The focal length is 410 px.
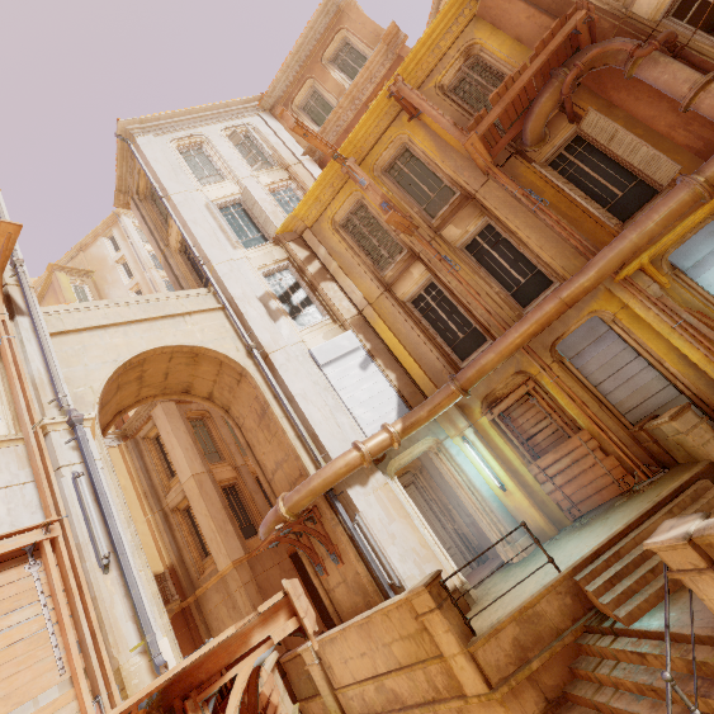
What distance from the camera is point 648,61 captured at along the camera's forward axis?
8.26 meters

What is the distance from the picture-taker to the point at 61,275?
116 feet

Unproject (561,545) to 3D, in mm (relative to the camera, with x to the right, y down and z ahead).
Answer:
(4405, 4066, 9172)

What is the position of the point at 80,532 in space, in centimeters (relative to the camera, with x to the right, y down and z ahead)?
(-448, 281, 656)

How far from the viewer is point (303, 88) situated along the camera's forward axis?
17.4m

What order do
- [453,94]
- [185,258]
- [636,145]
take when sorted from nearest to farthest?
[636,145]
[453,94]
[185,258]

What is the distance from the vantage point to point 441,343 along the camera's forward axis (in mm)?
12149

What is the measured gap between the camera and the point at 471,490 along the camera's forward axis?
11.0 metres

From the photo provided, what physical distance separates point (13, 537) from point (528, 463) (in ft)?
34.6

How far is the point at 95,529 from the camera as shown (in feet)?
21.6

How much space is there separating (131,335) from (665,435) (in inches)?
505

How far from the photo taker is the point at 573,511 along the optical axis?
33.0ft

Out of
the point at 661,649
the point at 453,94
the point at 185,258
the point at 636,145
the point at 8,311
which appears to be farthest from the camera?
the point at 185,258

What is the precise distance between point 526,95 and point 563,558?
411 inches

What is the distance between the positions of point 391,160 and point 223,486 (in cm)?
1561

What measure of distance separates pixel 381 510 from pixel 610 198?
9.52m

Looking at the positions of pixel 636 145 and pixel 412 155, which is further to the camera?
pixel 412 155

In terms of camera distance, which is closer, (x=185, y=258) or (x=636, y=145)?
(x=636, y=145)

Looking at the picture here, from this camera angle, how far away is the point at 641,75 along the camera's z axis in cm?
848

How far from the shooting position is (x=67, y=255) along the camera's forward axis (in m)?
39.3

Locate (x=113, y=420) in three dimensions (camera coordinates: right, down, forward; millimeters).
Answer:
(-7029, 1802, 11559)

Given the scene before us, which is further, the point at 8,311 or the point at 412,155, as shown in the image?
the point at 412,155

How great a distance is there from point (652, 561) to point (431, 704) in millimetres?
4920
